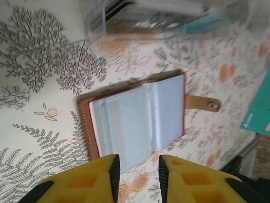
Question: how far is the snap @ (213, 105) off the gripper centerline, left or right?
Answer: Right by 10.9 centimeters

Question: What is the forward (approach-axis) distance from the jaw tips to the snap @ (213, 105)?
Answer: Approximately 14.2 centimeters

